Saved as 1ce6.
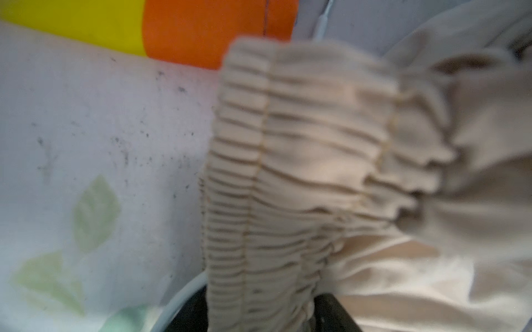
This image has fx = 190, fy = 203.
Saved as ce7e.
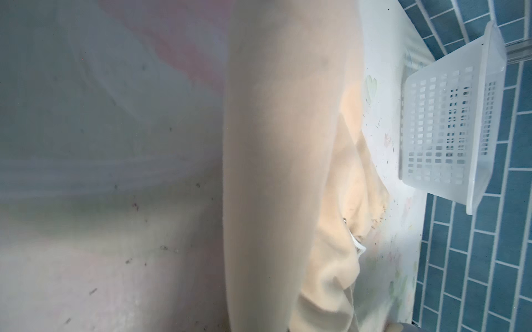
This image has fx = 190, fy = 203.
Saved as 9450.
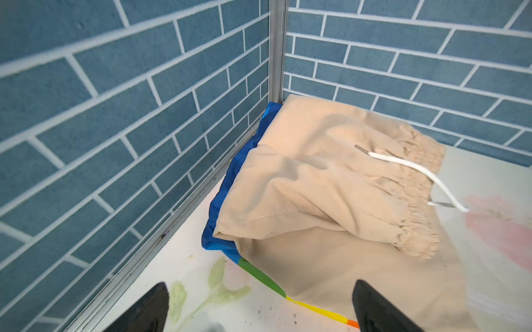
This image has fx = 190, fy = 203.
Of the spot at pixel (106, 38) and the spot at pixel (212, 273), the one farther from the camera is the spot at pixel (212, 273).
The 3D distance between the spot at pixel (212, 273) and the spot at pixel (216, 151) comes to 24 cm.
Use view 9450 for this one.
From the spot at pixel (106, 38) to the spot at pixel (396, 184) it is 34 cm.
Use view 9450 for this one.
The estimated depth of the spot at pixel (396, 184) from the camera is 22 cm.
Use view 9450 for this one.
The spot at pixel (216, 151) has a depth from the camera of 42 cm.
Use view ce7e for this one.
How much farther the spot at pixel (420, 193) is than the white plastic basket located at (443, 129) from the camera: 20 cm.
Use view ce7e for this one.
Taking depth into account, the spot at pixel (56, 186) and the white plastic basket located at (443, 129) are 50 cm apart.
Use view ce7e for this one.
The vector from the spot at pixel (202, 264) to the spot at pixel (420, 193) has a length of 63 cm.
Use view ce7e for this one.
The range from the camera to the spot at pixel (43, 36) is 9 cm.
